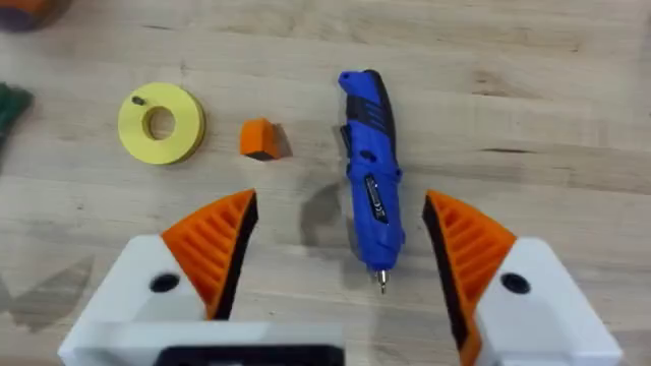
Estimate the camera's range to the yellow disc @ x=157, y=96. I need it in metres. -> 0.404 m
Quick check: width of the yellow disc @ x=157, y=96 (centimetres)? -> 9.4 cm
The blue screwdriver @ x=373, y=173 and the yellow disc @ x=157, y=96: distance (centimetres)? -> 24.8 cm
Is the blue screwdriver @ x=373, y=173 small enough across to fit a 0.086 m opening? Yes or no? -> Yes
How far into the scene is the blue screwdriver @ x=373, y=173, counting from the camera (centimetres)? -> 37.0 cm
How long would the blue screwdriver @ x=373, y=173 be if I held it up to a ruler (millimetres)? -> 207 mm
